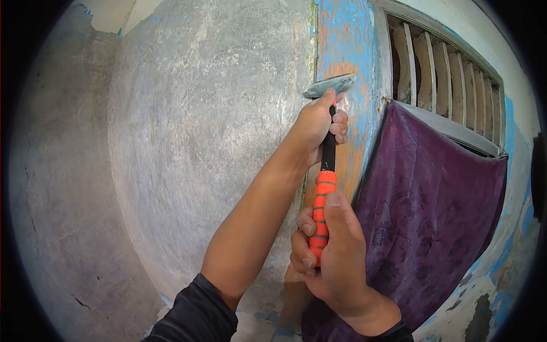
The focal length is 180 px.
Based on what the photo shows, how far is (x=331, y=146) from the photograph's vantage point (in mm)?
224

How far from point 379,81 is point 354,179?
0.735ft

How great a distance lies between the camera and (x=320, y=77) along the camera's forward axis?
30.2 cm

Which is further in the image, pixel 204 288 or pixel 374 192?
pixel 374 192

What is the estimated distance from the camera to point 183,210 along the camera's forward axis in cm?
45.7

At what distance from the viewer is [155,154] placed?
418 mm

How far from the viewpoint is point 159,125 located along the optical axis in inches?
15.31

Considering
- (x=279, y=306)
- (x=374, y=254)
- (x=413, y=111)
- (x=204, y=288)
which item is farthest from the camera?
(x=279, y=306)

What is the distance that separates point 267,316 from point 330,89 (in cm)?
80.7

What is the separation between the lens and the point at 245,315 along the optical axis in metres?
0.593

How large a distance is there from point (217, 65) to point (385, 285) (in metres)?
0.739

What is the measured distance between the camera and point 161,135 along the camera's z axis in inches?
15.59

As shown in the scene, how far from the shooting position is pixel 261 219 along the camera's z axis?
0.228 m

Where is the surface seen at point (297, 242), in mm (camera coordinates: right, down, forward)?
(22, 72, 185)

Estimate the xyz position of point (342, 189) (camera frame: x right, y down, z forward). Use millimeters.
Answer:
(141, 25, 363)

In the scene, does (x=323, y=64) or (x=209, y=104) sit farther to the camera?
(x=209, y=104)

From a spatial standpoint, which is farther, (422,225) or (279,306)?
(279,306)

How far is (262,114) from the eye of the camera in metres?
0.344

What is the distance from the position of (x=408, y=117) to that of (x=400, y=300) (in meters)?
0.611

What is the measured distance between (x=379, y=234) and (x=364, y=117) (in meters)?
0.271

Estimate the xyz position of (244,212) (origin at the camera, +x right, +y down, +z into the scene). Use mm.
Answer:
(-44, 47, 228)

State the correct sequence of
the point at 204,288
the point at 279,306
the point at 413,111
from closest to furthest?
1. the point at 204,288
2. the point at 413,111
3. the point at 279,306

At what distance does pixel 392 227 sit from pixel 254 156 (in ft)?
1.205
